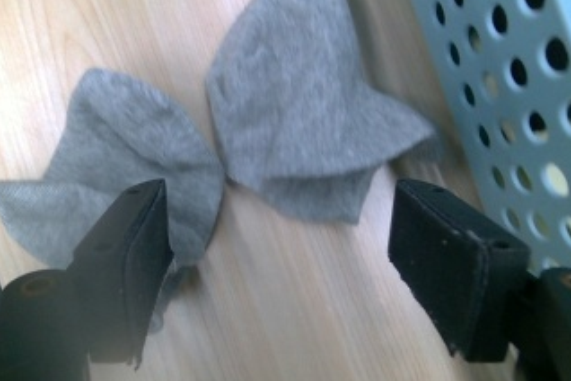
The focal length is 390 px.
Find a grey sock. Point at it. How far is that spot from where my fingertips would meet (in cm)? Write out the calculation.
Where the fingertips would meet: pixel (276, 205), depth ~ 11.2 cm
Grey sock: pixel (311, 130), depth ~ 13.5 cm
Forward = object depth - fingertip depth = 13.5 - 11.2 = 2.3 cm
Right of the fingertips ~ 1.4 cm
Down from the fingertips ~ -2.5 cm
Distance = sqrt(forward**2 + right**2 + down**2) = sqrt(2.3**2 + 1.4**2 + (-2.5)**2) = 3.7 cm
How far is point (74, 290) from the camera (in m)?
0.066
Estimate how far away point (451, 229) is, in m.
0.075
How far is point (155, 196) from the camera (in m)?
0.094
